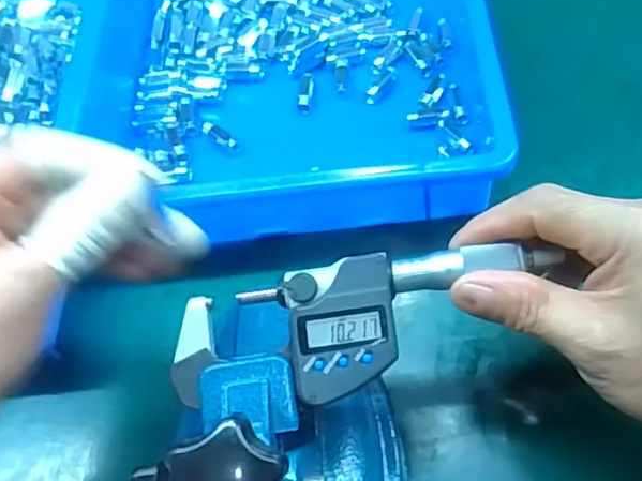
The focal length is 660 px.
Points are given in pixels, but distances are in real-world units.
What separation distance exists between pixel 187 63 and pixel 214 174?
0.309 ft

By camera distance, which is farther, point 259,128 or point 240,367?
point 259,128

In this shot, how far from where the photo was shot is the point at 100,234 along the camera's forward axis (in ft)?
0.882

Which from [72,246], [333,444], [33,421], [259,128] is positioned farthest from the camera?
[259,128]

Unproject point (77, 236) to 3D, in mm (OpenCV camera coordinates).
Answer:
(-87, -2, 266)

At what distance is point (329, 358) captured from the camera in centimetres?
26.6

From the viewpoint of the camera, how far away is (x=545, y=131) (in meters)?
0.422

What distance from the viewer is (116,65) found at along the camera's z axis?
1.460 feet

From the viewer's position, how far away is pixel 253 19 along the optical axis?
0.494 meters

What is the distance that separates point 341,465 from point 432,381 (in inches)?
2.69

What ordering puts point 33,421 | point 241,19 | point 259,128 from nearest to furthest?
point 33,421, point 259,128, point 241,19

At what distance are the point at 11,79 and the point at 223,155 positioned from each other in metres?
0.139

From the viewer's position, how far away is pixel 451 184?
355 millimetres

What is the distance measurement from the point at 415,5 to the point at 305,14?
7.9 cm

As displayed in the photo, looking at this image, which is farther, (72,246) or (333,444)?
(333,444)

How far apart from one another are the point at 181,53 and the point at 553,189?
1.019ft

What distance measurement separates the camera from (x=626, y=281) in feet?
0.777

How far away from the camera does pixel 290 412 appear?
0.271 meters

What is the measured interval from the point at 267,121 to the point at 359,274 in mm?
207

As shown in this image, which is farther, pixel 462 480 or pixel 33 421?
pixel 33 421

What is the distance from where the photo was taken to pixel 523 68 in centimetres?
45.2

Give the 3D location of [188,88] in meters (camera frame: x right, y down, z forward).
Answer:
(-0.085, -0.102, 0.466)

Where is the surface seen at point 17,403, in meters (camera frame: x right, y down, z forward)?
(-0.154, 0.085, 0.381)
